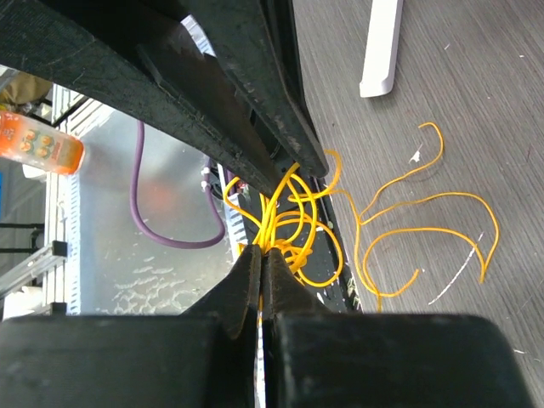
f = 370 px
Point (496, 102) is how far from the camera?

That's 34.4 centimetres.

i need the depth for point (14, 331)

The camera is 3.3 centimetres from point (14, 331).

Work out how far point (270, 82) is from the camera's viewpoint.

Estimated at 10.3 centimetres.

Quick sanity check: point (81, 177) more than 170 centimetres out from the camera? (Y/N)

N

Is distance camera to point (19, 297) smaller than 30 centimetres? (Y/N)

N

